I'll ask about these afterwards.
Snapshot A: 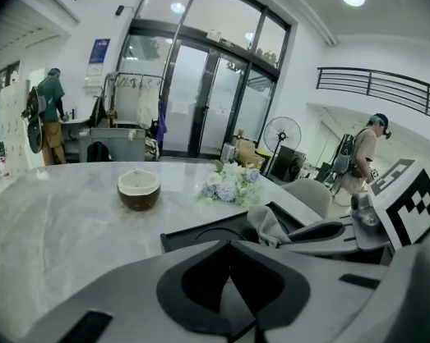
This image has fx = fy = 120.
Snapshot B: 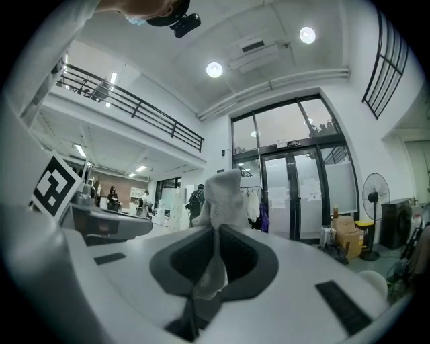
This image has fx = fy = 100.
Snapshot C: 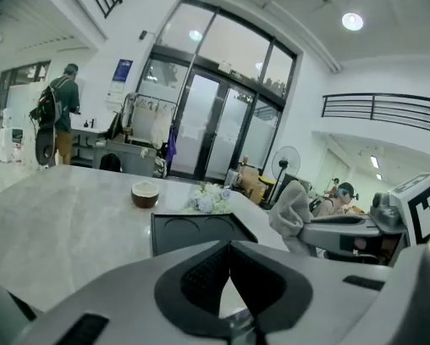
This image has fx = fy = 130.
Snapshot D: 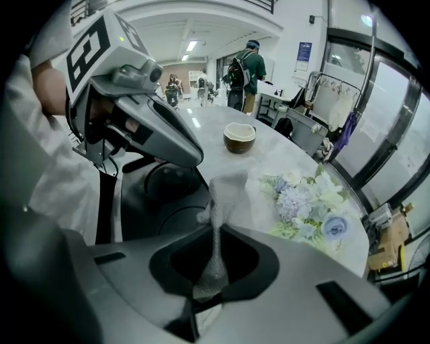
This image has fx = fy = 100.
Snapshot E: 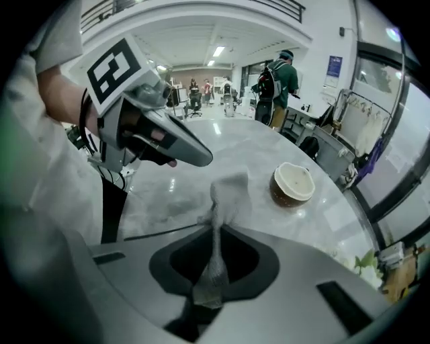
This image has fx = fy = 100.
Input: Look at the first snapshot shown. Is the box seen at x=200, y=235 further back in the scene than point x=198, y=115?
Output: No
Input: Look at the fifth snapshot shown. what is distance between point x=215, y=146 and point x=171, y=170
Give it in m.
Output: Measured in 3D, the distance from point x=215, y=146 to point x=171, y=170 is 0.19 m.
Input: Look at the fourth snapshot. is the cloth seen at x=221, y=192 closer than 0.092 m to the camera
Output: No
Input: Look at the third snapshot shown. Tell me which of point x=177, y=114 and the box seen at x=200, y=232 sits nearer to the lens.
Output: Looking at point x=177, y=114 and the box seen at x=200, y=232, what sits nearer the lens is the box seen at x=200, y=232.
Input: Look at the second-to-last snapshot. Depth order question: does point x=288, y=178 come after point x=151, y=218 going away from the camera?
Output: Yes
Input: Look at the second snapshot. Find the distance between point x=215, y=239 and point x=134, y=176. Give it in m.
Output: The estimated distance from point x=134, y=176 to point x=215, y=239 is 6.15 m.
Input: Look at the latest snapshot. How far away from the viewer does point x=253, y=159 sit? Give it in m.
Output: The camera sees point x=253, y=159 at a depth of 0.33 m.
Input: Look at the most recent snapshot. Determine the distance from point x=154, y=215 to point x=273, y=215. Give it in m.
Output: The estimated distance from point x=273, y=215 to point x=154, y=215 is 0.26 m.
